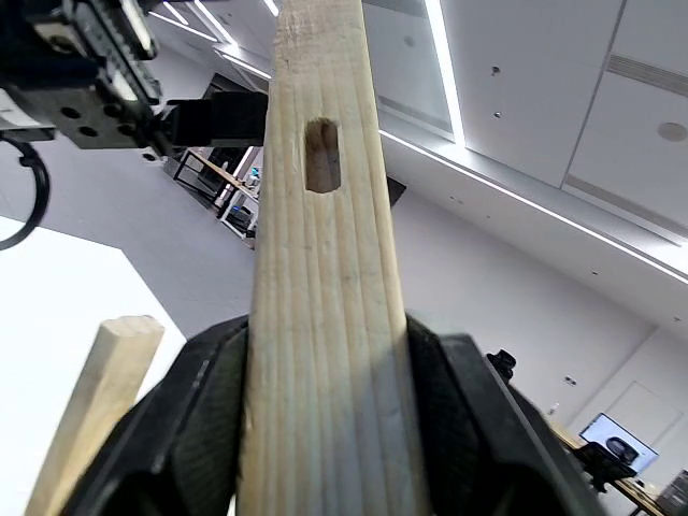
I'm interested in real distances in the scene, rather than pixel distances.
Q1. Now find how far the point at (263, 284) is from the point at (433, 360).
A1. Roughly 1.9 in.

Q2. From the point at (314, 375), how far is the point at (320, 421)?
A2. Roughly 0.4 in.

Q3. Please determine whether the point at (263, 284) is closer to the camera than the point at (463, 377). Return a boolean.
A3. False

Q4. Depth to the point at (314, 375), please.
A4. Roughly 3.0 in.

Q5. From the camera's point of view, is the point at (169, 111) or the point at (320, 421) farther away?
A5. The point at (169, 111).

Q6. Judging by depth only, is the point at (433, 360) nearer to the viewer than the point at (299, 46)? Return a boolean.
A6. True

